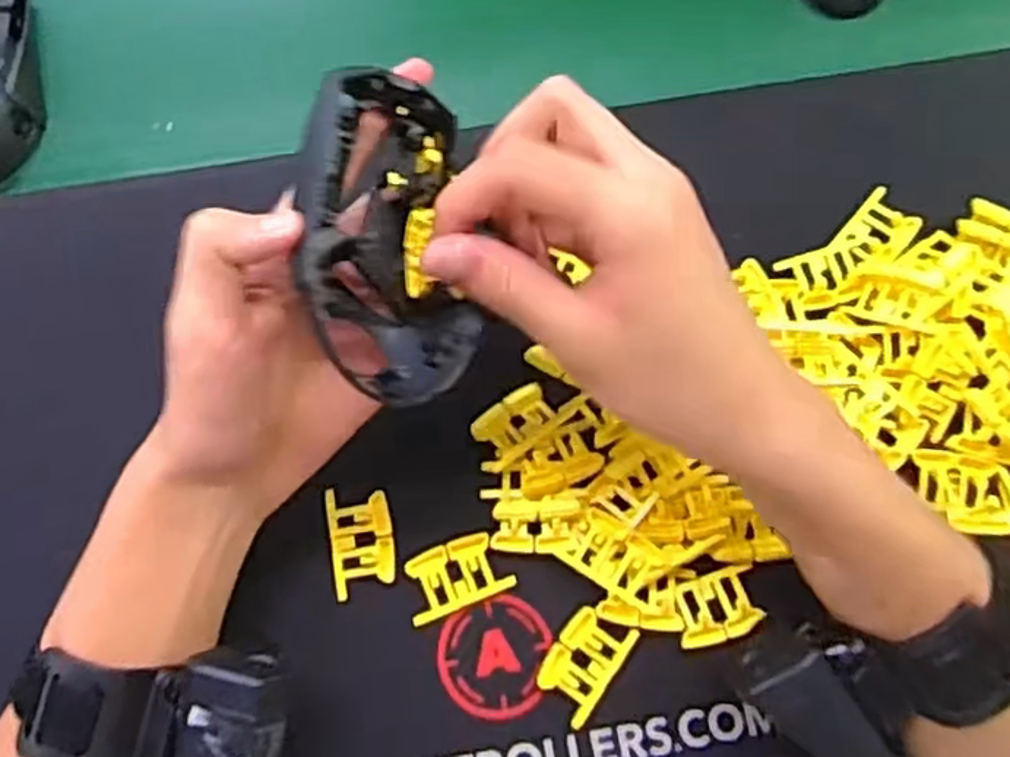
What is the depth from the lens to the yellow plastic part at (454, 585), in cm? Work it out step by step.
Edge pixels: (412, 621), (515, 576)
Actual size parallel to the image plane ≈ 4.7 cm
Apparent size = √((515 - 412)² + (621 - 576)²) = 112 px
Focal length ≈ 930 px
Distance = focal length · actual size / apparent size = 930 · 4.7 / 112 = 39.0 cm
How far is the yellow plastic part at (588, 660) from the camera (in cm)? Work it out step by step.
Edge pixels: (636, 628), (573, 728)
Actual size parallel to the image plane ≈ 4.8 cm
Apparent size = √((636 - 573)² + (728 - 628)²) = 118 px
Distance = focal length · actual size / apparent size = 930 · 4.8 / 118 = 37.8 cm
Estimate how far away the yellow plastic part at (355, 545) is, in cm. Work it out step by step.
Edge pixels: (332, 488), (345, 602)
Actual size parallel to the image plane ≈ 4.8 cm
Apparent size = √((345 - 332)² + (602 - 488)²) = 115 px
Distance = focal length · actual size / apparent size = 930 · 4.8 / 115 = 38.8 cm
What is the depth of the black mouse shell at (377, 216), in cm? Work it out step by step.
Edge pixels: (356, 65), (405, 407)
Actual size parallel to the image plane ≈ 11.8 cm
Apparent size = √((405 - 356)² + (407 - 65)²) = 345 px
Distance = focal length · actual size / apparent size = 930 · 11.8 / 345 = 31.8 cm
